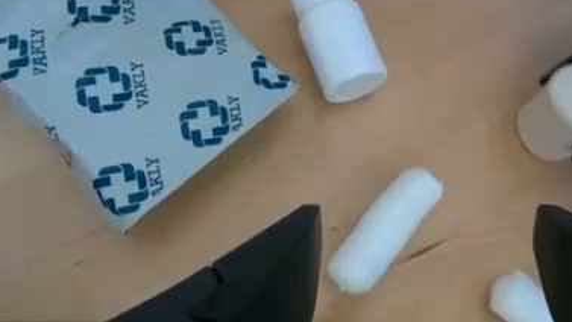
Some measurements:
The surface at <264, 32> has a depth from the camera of 311 mm.
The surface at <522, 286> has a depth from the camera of 264 mm.
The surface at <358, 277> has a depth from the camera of 256 mm.
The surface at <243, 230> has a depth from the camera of 278 mm.
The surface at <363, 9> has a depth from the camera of 325 mm.
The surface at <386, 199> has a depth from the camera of 271 mm.
